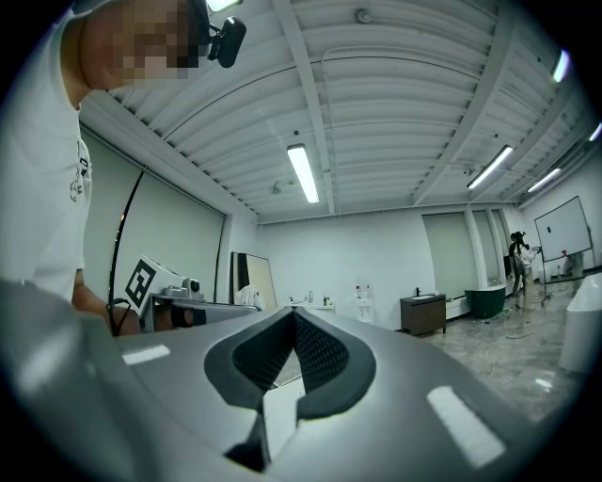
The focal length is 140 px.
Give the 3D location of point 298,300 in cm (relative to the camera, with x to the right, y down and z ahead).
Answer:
(-2.9, 141.0, 303.3)

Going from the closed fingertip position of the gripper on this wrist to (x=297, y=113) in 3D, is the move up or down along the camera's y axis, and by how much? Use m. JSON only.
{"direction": "up", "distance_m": 1.384}

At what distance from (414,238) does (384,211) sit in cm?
95.0

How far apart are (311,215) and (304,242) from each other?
680 millimetres

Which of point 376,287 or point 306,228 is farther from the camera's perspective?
point 306,228

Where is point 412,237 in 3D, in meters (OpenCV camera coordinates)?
(2.569, -0.005, 2.754)

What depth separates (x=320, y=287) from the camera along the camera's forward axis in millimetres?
3002

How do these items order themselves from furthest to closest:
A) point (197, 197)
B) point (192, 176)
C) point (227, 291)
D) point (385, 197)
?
point (385, 197), point (227, 291), point (197, 197), point (192, 176)

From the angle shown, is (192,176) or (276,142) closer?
(276,142)

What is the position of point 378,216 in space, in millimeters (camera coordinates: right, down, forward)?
(1863, -519, 3099)

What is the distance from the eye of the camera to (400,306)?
2.435 m

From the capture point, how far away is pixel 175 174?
1.561 metres

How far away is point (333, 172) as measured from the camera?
216.7cm

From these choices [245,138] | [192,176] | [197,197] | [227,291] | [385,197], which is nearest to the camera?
[245,138]

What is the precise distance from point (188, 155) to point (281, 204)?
206.6cm

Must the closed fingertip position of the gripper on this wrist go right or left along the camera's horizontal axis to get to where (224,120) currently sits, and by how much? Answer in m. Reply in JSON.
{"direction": "left", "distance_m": 0.846}

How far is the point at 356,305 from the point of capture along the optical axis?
242.4cm

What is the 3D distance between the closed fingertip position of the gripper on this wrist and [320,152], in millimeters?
1813

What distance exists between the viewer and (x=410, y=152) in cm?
160.1

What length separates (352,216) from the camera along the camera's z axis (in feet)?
10.720

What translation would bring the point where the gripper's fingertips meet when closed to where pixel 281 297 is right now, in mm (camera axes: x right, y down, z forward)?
(-417, 1344, 3041)

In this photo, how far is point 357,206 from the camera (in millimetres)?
3109

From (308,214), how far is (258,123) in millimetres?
2292

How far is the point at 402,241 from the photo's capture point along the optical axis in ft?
9.186

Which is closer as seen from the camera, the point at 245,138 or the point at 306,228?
the point at 245,138

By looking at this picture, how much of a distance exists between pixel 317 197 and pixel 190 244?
7.334ft

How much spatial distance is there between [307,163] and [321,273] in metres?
2.316
